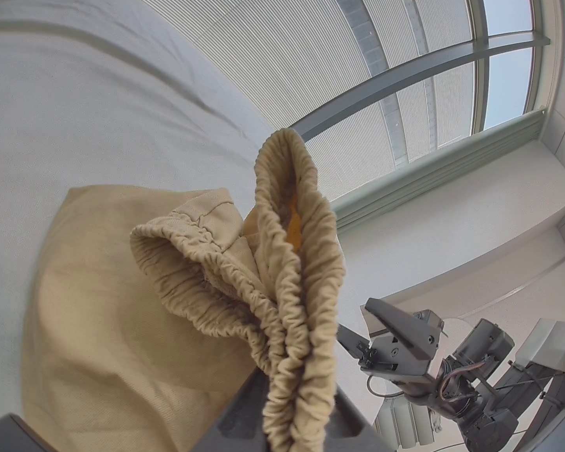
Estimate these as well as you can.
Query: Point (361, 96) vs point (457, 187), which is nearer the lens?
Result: point (361, 96)
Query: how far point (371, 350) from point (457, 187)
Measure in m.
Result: 2.12
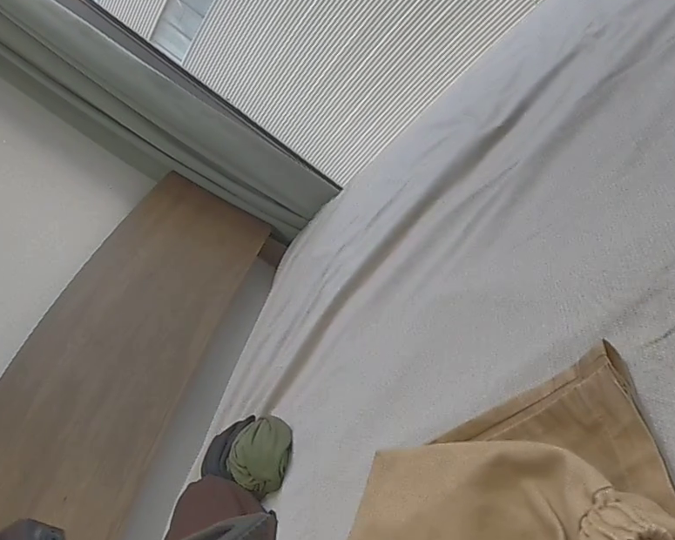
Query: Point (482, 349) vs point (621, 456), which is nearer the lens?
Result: point (621, 456)
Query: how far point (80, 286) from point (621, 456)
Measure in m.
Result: 1.28
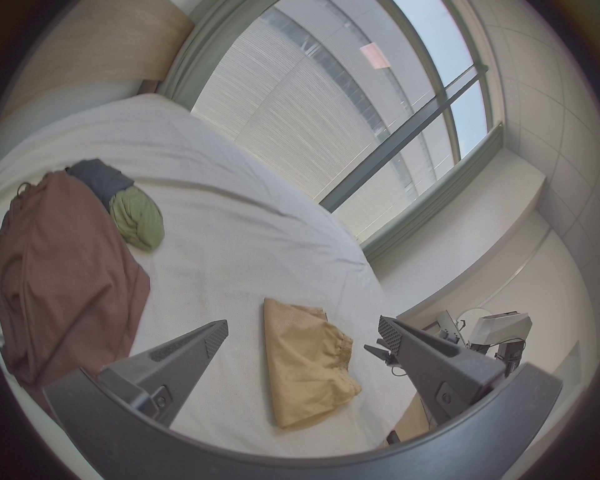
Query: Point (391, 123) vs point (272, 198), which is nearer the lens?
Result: point (272, 198)
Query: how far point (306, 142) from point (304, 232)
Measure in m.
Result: 0.81
